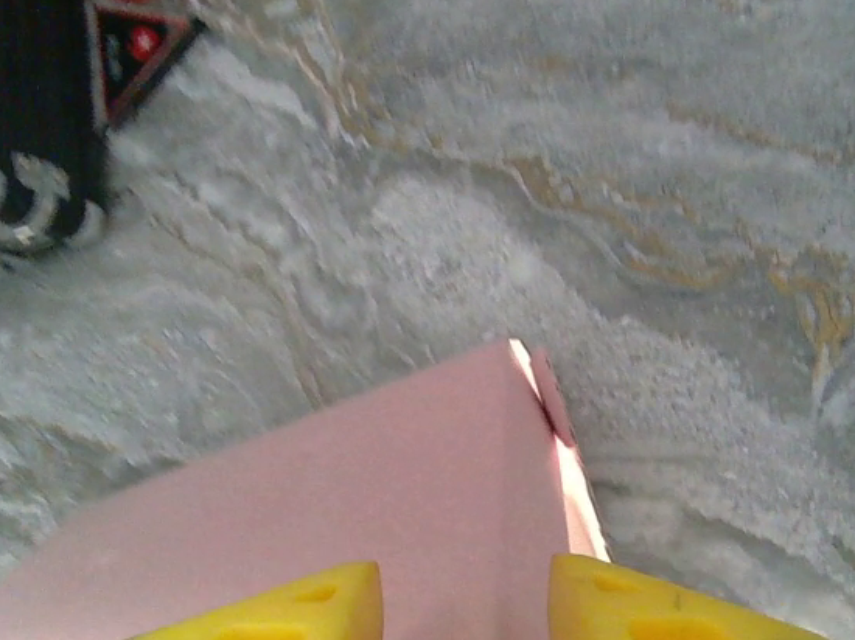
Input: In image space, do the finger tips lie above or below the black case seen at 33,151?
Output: below
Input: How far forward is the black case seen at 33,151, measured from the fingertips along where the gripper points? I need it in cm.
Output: 18.5 centimetres
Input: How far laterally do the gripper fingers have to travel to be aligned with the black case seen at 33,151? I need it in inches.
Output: 6.8 inches left
